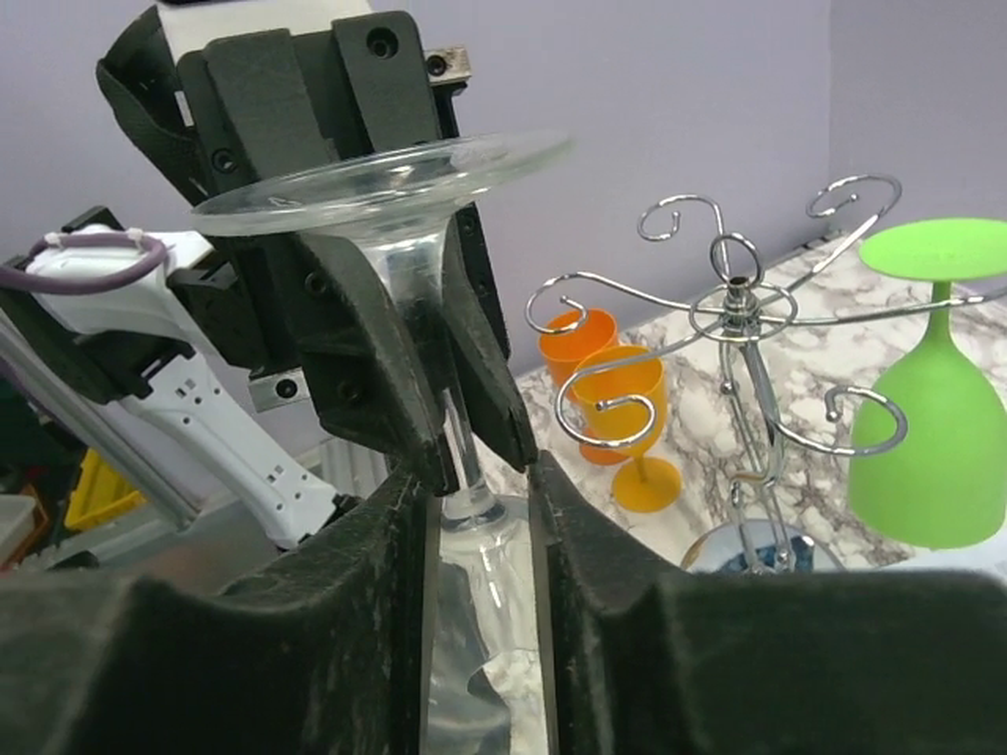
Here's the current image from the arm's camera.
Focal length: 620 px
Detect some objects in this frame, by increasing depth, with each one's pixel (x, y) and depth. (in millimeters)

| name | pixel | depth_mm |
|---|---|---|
| green wine glass | [944, 486] | 327 |
| yellow crate | [101, 494] | 2002 |

